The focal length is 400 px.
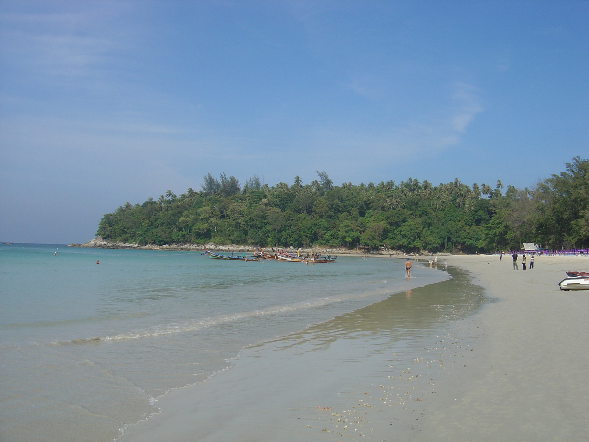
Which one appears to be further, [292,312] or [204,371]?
[292,312]

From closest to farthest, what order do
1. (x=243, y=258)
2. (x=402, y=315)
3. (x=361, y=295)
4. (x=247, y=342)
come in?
1. (x=247, y=342)
2. (x=402, y=315)
3. (x=361, y=295)
4. (x=243, y=258)

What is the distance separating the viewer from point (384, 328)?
11039 mm

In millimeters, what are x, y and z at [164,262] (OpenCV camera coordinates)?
(-20699, 6587, 64250)

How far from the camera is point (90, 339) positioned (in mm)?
10273

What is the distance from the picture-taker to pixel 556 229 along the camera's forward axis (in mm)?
61781

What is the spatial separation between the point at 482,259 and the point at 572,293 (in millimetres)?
54936

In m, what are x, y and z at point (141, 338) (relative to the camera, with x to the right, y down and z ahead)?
(-4.00, 3.07, 10.56)

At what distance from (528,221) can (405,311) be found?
6045 cm

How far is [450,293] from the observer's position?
800 inches

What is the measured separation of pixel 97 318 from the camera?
1365cm

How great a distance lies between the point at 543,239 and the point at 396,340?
70193 mm

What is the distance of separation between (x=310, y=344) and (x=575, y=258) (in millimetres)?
46007

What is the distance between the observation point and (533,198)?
227 ft

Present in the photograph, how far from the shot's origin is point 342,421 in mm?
4957

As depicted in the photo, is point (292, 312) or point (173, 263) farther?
point (173, 263)

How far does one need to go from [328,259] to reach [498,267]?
104 ft

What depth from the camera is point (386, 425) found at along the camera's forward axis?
15.6 feet

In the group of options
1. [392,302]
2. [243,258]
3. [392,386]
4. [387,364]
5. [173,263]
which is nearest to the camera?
[392,386]

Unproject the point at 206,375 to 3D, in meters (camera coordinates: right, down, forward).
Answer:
(-1.58, 2.76, 7.24)

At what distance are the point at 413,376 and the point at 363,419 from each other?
198 cm

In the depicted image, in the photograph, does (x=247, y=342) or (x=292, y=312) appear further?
(x=292, y=312)

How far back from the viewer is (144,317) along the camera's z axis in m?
14.0
